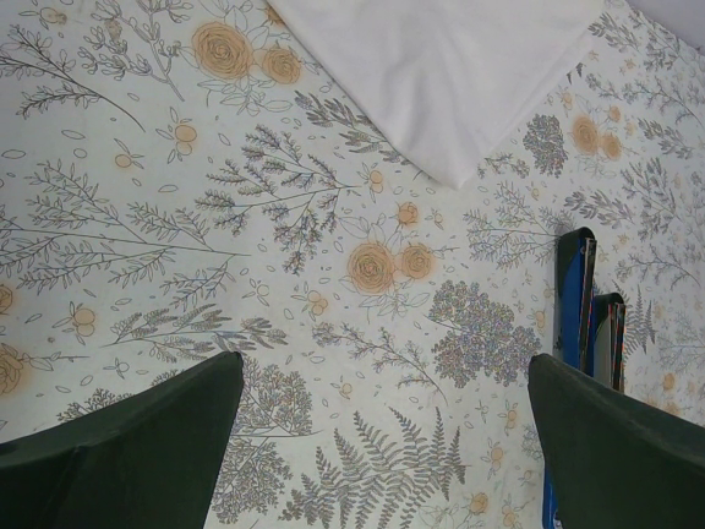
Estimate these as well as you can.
### How far left/right must the TCP travel to sit in line with the white cloth at (447,74)? I need it in inches.
right by 1.9

### Determine the axial distance between the fingertips and the white cloth at (447,74). I need it in inches. Number only.
12.2

